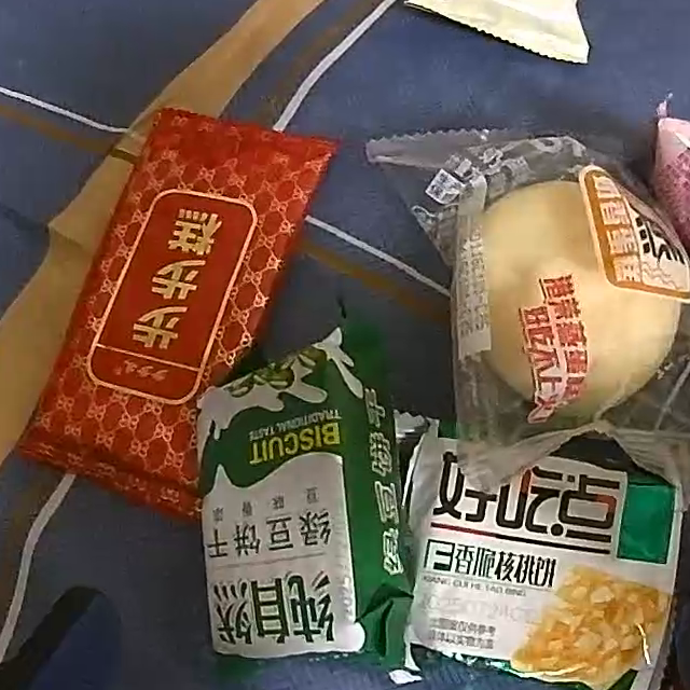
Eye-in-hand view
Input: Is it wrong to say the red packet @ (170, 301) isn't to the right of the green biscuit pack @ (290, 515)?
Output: No.
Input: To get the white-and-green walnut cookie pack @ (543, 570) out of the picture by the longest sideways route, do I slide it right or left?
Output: Left.
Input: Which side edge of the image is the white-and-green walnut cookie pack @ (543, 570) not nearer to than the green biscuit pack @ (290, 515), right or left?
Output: Left.
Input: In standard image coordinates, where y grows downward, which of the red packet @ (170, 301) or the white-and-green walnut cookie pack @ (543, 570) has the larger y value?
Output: The white-and-green walnut cookie pack.
